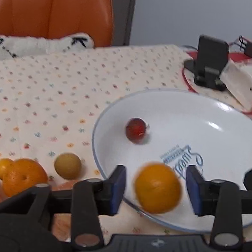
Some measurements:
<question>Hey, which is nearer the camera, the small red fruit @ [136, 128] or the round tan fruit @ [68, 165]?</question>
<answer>the round tan fruit</answer>
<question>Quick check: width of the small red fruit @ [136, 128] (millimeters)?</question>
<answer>24 millimeters</answer>
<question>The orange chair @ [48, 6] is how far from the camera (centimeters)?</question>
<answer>67.5 centimeters</answer>
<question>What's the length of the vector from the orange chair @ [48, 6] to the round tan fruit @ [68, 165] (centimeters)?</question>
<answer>67.7 centimeters</answer>
